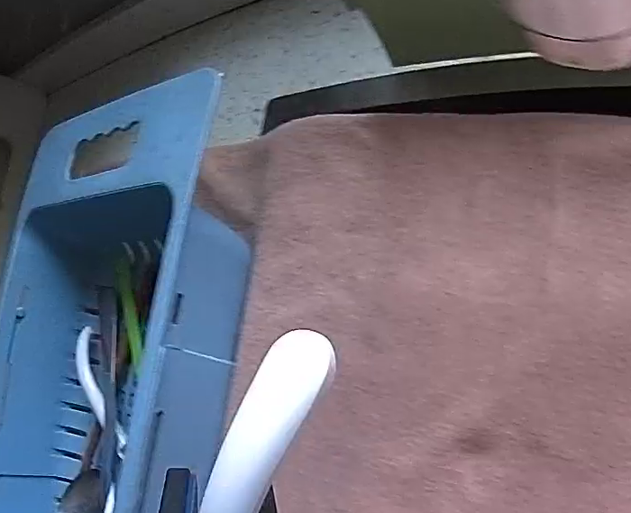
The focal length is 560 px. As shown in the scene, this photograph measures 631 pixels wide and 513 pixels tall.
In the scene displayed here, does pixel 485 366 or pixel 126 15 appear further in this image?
pixel 126 15

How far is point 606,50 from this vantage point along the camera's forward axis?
4.67 inches

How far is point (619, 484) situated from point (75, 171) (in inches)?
12.75

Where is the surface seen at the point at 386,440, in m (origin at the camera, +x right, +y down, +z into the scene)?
(0.029, 0.071, 0.210)

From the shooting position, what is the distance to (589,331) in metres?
0.179

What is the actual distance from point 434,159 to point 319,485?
0.150 m

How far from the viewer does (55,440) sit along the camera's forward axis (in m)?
0.347

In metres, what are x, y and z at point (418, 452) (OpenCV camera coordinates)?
(0.041, 0.073, 0.201)

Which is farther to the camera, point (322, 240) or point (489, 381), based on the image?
point (322, 240)

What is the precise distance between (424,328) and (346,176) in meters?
0.087

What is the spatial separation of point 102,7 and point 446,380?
0.407 m

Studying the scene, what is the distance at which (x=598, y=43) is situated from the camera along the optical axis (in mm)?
117

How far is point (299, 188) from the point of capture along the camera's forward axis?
0.279 m

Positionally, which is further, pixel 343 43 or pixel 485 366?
pixel 343 43

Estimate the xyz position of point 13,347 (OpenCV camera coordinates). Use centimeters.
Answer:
(-20.1, 5.7, 33.0)

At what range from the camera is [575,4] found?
10.9cm

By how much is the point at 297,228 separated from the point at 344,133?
0.174 feet

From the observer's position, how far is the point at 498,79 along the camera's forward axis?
0.850 ft

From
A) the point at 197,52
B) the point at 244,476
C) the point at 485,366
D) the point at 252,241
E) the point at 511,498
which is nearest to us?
the point at 244,476

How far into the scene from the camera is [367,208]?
254mm

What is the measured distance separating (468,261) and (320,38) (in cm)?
19.6

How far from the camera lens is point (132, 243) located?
1.178 ft

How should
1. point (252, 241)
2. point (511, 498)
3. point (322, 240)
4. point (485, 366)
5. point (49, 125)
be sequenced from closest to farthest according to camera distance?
point (511, 498)
point (485, 366)
point (322, 240)
point (252, 241)
point (49, 125)
